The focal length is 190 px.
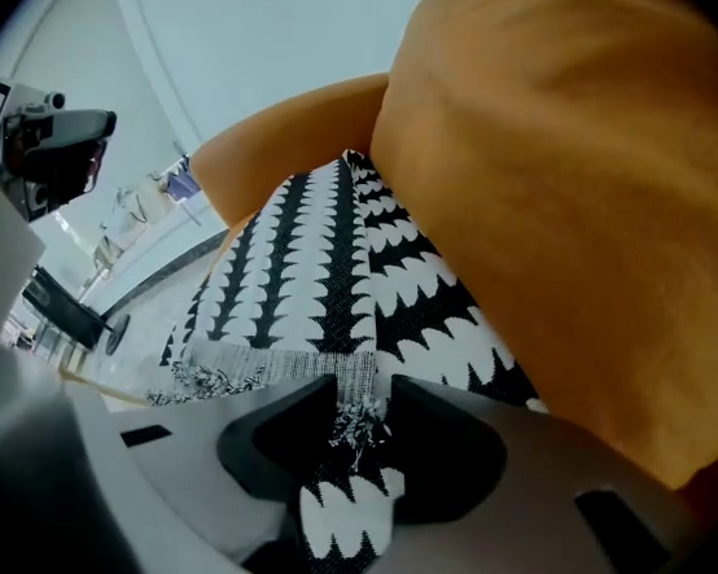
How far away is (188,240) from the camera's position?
1102 millimetres

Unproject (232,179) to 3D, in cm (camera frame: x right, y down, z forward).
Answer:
(-27.6, -22.8, 34.8)

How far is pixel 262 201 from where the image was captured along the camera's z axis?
1.305 ft

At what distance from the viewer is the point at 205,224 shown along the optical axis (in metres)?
1.07

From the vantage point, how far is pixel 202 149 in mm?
304

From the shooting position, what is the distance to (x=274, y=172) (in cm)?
35.8

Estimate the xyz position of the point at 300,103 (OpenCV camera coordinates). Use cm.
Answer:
(-12.1, -36.0, 28.7)

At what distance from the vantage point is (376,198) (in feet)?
0.80

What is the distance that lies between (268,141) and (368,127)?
202mm

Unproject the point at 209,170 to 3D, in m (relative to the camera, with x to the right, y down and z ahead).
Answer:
(-0.326, -0.245, 0.323)

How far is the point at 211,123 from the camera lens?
68.6cm

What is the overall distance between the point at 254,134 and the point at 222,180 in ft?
0.41

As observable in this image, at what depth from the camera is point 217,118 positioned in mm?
677

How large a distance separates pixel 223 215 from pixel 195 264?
116.6 centimetres

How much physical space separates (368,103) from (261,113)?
0.728 ft

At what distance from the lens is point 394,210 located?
8.81 inches
